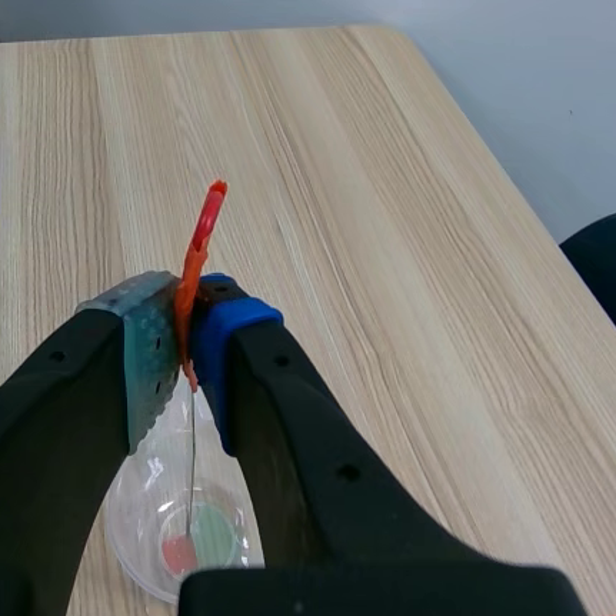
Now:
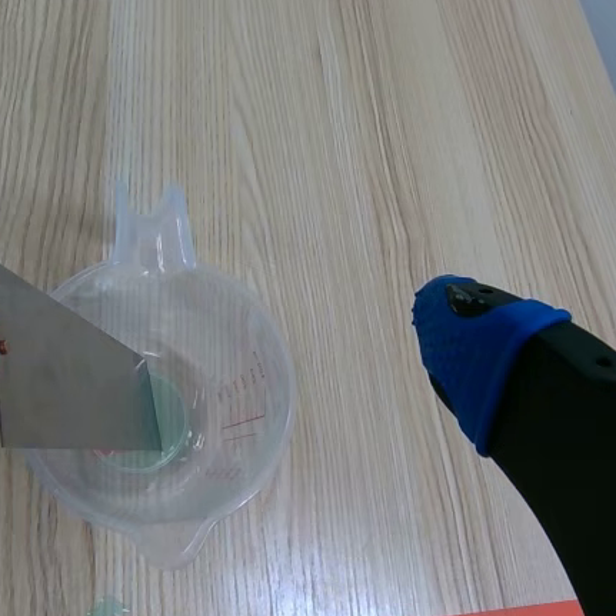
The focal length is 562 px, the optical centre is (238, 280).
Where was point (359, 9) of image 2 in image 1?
[302, 186]
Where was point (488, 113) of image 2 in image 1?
[420, 239]
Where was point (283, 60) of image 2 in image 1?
[253, 242]
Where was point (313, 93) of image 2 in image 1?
[280, 260]
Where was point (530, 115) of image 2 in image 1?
[455, 231]
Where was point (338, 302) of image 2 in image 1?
hidden
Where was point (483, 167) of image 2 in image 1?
[426, 283]
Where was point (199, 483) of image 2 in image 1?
hidden
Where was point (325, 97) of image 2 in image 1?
[290, 261]
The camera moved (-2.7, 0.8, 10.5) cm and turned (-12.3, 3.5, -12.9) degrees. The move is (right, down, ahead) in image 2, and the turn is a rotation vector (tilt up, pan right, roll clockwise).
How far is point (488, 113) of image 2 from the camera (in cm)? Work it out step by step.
In image 1: (420, 239)
Lens distortion: small
Corrected for the turn = (420, 239) rotated by (12.3, -3.5, 12.9) degrees = (406, 156)
Parallax in x = 406 - 488 = -82 px
Pixels from centre = 406 - 238 = 168 px
Depth = (focal length * move right - pixels from centre * move ahead) / parallax = (562 * (-2.7) - 168 * 10.5) / (-82) = (-1517.4 - 1764) / (-82) = -3281.4 / (-82) = 40.0 cm
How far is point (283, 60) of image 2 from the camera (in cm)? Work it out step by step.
In image 1: (253, 242)
Lens distortion: small
Corrected for the turn = (253, 242) rotated by (12.3, -3.5, 12.9) degrees = (241, 119)
Parallax in y = 119 - 60 = 59 px
Pixels from centre = 119 - 280 = -161 px
Depth = (focal length * move down - pixels from centre * move ahead) / parallax = (562 * 0.8 - (-161) * 10.5) / 59 = (449.6 - (-1690.5)) / 59 = 2140.1 / 59 = 36.3 cm
